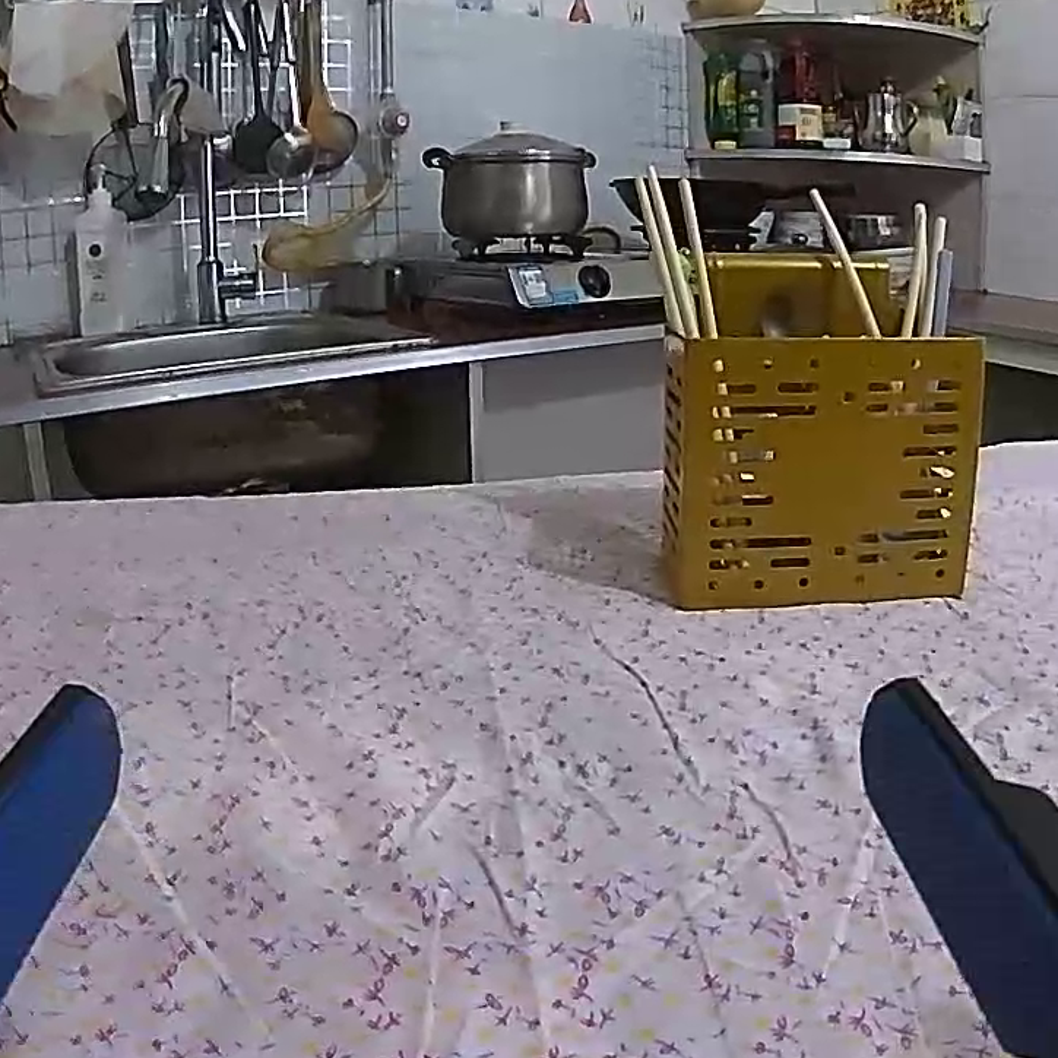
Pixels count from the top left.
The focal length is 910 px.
Give your best guess for how wide the pot at [513, 184] is.
A. 35.5 cm
B. 15.5 cm
C. 10.3 cm
D. 23.5 cm
D
Can you estimate how far the pale chopstick at [854, 263] is from the pot at [513, 184]?
A. 101.6 cm
B. 211.2 cm
A
Which one's further back, the pot at [513, 184] or the pale chopstick at [854, 263]?
A. the pale chopstick
B. the pot
B
